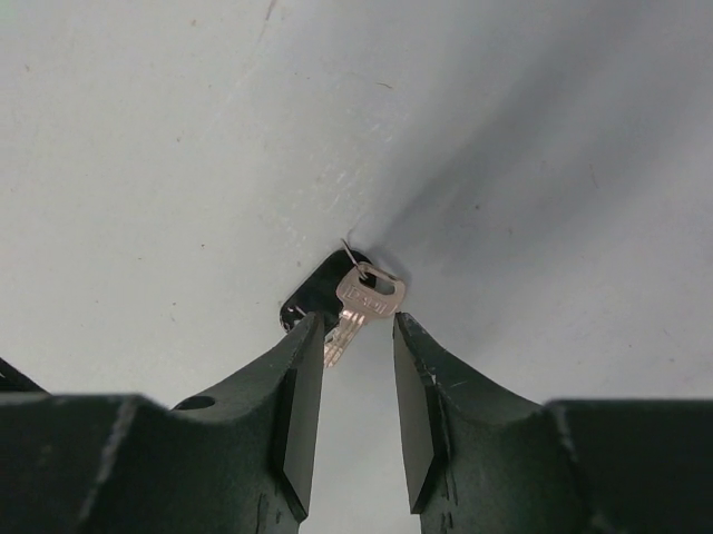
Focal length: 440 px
Seen from the camera, the point at (312,86) lies at a depth of 15.0 cm.
The Euclidean distance from the point at (546,304) to the point at (312,86) measures 11.6 cm.
Between the point at (298,359) and the point at (337,70), the one lying at greater depth is the point at (337,70).
The distance from the camera to the point at (355,335) is 18.2 cm.
